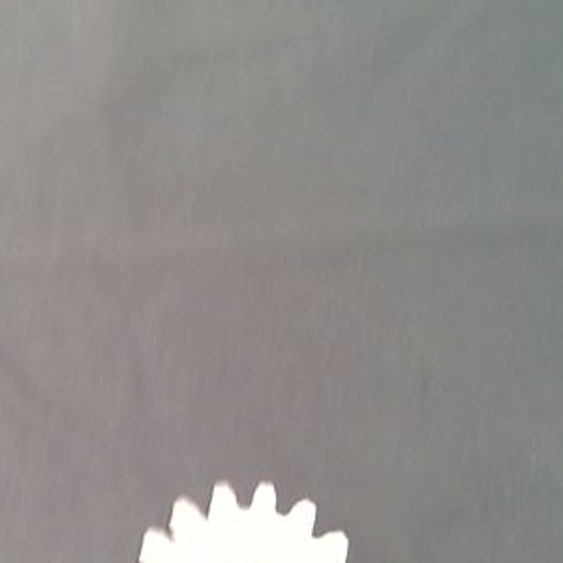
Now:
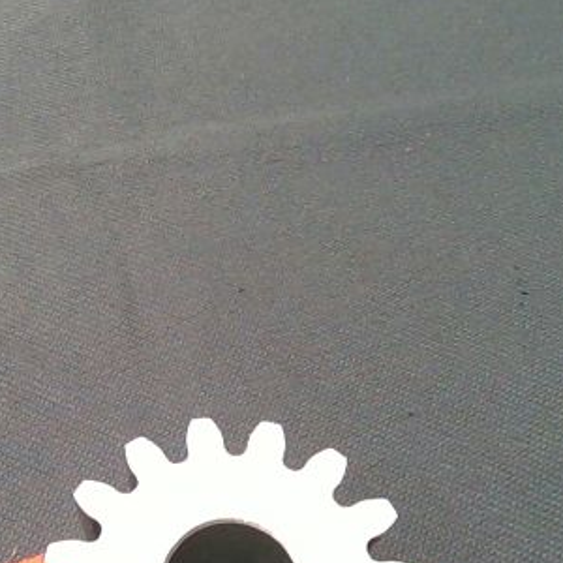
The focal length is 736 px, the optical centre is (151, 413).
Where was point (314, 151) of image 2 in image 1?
[280, 259]
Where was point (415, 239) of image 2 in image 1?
[351, 337]
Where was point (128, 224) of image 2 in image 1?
[138, 311]
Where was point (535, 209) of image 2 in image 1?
[439, 318]
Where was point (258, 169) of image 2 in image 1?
[237, 271]
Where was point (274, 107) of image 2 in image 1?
[252, 219]
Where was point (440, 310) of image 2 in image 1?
[365, 394]
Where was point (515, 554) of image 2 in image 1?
out of view
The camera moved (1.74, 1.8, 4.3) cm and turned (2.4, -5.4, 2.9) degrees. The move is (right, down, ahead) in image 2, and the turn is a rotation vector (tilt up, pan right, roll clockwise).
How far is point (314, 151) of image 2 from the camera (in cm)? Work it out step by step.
Same point in image 1: (280, 259)
Lens distortion: small
Without the rotation = (280, 259) rotated by (-2.4, 5.4, -2.9) degrees = (344, 280)
Parallax in y = 280 − 151 = 129 px
Pixels from centre = 280 − 413 = -133 px
Depth = (focal length × move down − pixels from centre × move ahead) / parallax = (736 × 1.8 − (-133) × 4.3) / 129 = (1324.8 − (-571.9)) / 129 = 1896.7 / 129 = 14.7 cm
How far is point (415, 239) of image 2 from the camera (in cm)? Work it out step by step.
Same point in image 1: (351, 337)
Lens distortion: small
Without the rotation = (351, 337) rotated by (-2.4, 5.4, -2.9) degrees = (423, 354)
Parallax in y = 354 − 239 = 115 px
Pixels from centre = 354 − 413 = -59 px
Depth = (focal length × move down − pixels from centre × move ahead) / parallax = (736 × 1.8 − (-59) × 4.3) / 115 = (1324.8 − (-253.7)) / 115 = 1578.5 / 115 = 13.7 cm
